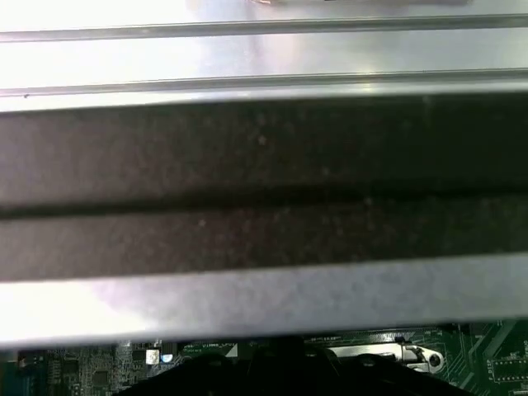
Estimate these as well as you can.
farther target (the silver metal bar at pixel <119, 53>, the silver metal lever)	The silver metal bar
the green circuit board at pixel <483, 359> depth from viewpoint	16.8 cm
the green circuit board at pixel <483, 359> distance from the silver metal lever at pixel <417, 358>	3.6 cm
